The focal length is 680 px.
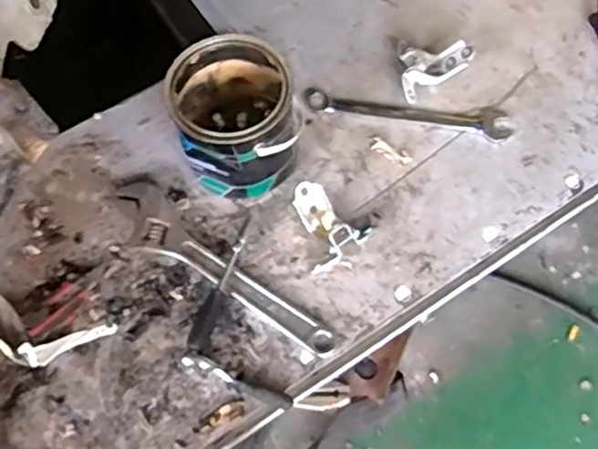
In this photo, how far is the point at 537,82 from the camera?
1.014 meters

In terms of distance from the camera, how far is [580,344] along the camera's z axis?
139.2 centimetres

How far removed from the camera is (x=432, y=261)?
35.41 inches

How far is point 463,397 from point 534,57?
69.5 cm

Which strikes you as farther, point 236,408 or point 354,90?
point 354,90

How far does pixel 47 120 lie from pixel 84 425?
17.11 inches

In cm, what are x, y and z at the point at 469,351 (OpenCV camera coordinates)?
(35.6, 26.6, 140.9)

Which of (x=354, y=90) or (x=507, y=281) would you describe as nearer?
(x=354, y=90)

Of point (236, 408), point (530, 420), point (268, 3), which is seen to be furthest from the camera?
point (530, 420)

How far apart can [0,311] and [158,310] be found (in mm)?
313

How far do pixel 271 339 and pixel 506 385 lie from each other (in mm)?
714

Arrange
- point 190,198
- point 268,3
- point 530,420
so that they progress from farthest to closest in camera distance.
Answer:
point 530,420 → point 268,3 → point 190,198

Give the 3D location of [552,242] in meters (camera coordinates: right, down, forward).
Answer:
(0.561, 0.039, 1.482)

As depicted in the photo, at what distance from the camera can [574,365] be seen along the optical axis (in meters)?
1.384

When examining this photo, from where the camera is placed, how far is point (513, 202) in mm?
934

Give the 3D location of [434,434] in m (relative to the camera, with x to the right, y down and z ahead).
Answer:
(0.270, 0.419, 1.341)

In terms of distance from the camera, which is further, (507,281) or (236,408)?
(507,281)

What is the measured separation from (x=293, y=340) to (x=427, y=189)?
0.285 metres

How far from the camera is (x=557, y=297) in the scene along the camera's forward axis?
4.759 ft

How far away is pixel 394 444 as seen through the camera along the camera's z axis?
4.351ft

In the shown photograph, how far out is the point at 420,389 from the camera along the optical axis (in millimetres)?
1381

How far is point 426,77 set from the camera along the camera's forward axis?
99.6 cm

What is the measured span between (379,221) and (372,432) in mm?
580
